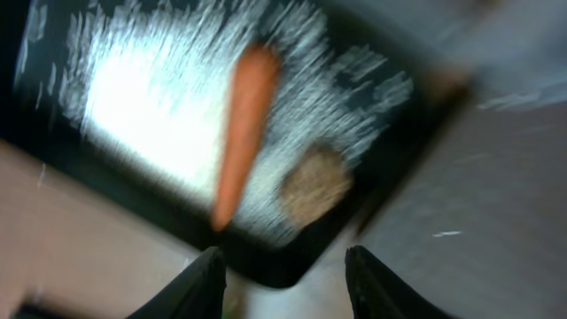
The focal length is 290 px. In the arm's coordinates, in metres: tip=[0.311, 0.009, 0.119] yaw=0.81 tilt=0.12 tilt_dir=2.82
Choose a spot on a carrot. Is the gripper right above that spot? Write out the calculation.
Carrot: pixel (254, 80)
Where the gripper would land: (293, 146)
Error right in the image: about -0.024 m
Error up in the image: about 0.049 m
Image right, in the arm's axes = (cos(yaw), sin(yaw)) = (cos(0.81), sin(0.81)) = (0.689, 0.724)
Image up, in the arm's axes = (-sin(yaw), cos(yaw)) = (-0.724, 0.689)
Move = error right * image right + error up * image up = -0.024 * (0.689, 0.724) + 0.049 * (-0.724, 0.689) = (-0.052, 0.016) m
Target = tip + move = (0.311, 0.009) + (-0.052, 0.016) = (0.259, 0.025) m
Length of the move = sqrt((-0.052)^2 + 0.016^2) = 0.054 m
Lined up (within 0.02 m)? 0.054 >= 0.02, so no
